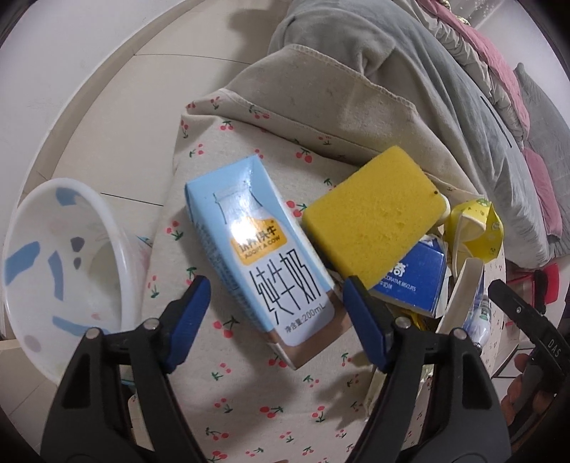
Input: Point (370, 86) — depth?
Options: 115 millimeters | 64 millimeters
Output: 115 millimeters
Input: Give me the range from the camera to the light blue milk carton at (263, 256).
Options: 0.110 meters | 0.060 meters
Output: 0.110 meters
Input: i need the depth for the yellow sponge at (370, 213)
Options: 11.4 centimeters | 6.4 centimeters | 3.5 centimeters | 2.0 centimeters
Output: 11.4 centimeters
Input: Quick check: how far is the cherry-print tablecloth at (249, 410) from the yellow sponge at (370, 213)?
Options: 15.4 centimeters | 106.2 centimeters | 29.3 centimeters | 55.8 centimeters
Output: 15.4 centimeters
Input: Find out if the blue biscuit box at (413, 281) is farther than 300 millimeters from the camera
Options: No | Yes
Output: No
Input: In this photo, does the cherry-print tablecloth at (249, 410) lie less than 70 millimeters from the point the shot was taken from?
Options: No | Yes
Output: No
